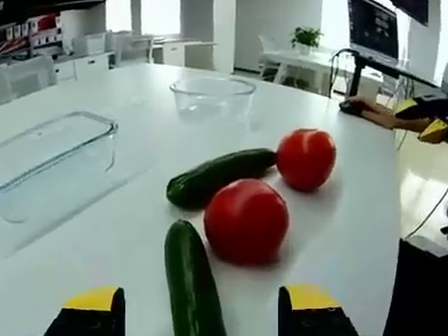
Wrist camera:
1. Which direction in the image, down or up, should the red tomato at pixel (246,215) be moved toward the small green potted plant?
up
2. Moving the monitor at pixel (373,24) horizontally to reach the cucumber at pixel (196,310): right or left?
left
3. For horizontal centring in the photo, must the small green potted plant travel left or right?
left
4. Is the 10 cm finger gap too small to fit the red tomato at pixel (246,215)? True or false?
false
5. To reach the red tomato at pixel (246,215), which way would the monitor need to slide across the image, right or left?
left
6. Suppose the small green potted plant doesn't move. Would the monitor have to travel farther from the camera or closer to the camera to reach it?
farther
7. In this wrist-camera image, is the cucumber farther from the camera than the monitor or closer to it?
closer
